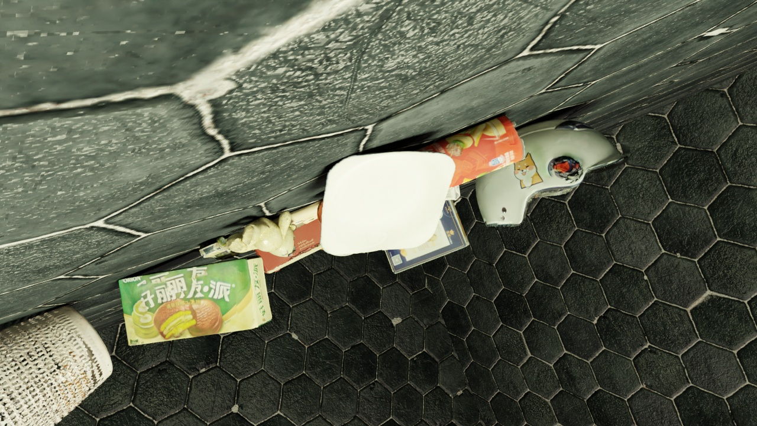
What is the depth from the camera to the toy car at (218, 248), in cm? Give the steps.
Opposite edges: (200, 248), (232, 240)
Real size across the view ≈ 5.4 cm
Size in the image = sqrt((232 - 200)^2 + (248 - 240)^2) = 33 px
Focal length ≈ 540 px
Distance = focal length * real size / size in the image = 540 * 5.4 / 33 = 88.4 cm
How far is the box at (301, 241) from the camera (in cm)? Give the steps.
Opposite edges: (258, 255), (320, 224)
Real size across the view ≈ 14.1 cm
Size in the image = sqrt((320 - 258)^2 + (255 - 224)^2) = 69 px
Distance = focal length * real size / size in the image = 540 * 14.1 / 69 = 110.3 cm
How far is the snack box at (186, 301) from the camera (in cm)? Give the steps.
Opposite edges: (123, 314), (267, 290)
Real size across the view ≈ 24.3 cm
Size in the image = sqrt((267 - 123)^2 + (314 - 290)^2) = 146 px
Distance = focal length * real size / size in the image = 540 * 24.3 / 146 = 89.9 cm
